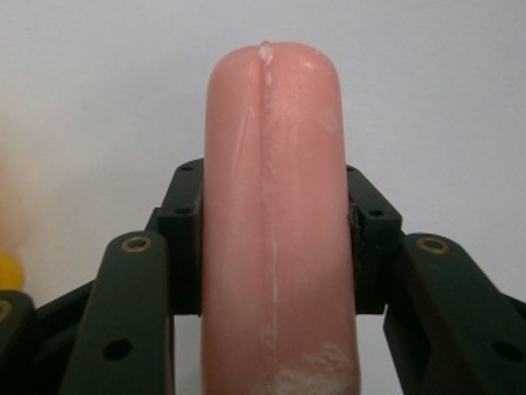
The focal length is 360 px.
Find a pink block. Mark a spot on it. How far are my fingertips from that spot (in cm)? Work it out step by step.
Where the fingertips would meet: pixel (257, 182), depth ≈ 10.8 cm
Pink block: pixel (278, 316), depth ≈ 7.0 cm
Ahead = object depth - fingertip depth = 7.0 - 10.8 = -3.8 cm
Right of the fingertips ≈ 0.3 cm
Down from the fingertips ≈ 2.8 cm
Straight-line distance = sqrt(ahead^2 + right^2 + down^2) = sqrt((-3.8)^2 + 0.3^2 + 2.8^2) = 4.7 cm
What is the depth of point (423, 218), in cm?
18.6
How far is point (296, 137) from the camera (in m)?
0.080
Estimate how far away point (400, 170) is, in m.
0.195
